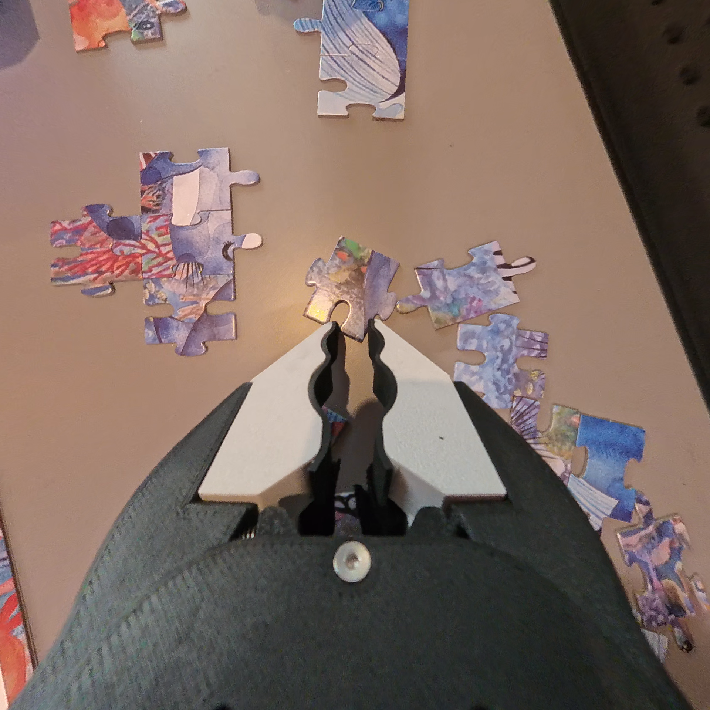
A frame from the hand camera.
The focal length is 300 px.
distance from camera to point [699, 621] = 146 mm
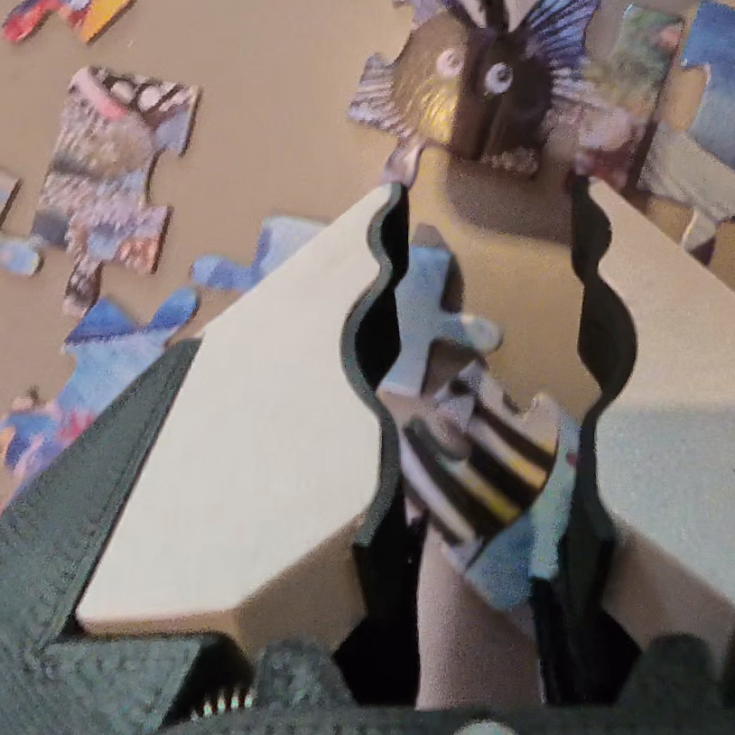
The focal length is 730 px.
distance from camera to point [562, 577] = 164 mm
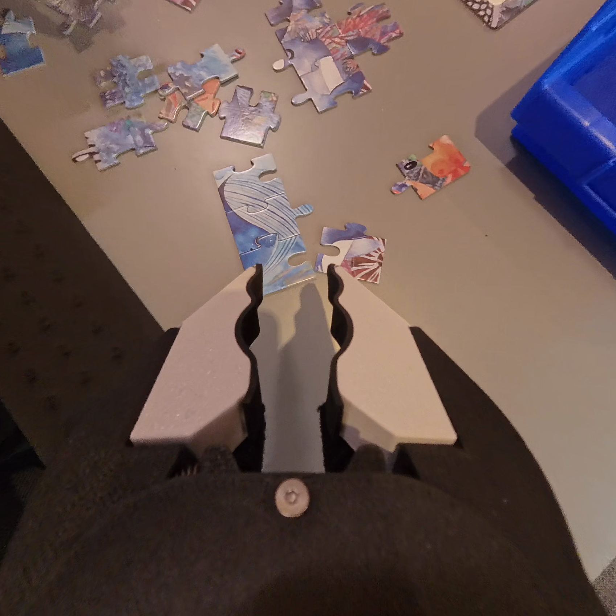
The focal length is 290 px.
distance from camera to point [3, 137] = 201 mm
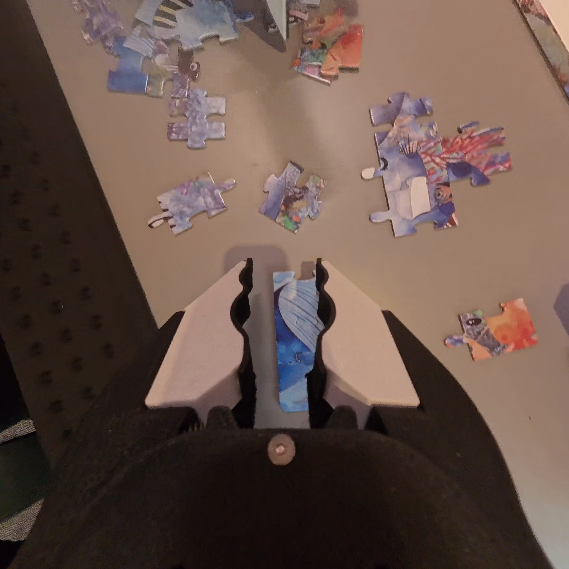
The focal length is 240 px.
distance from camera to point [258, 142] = 189 mm
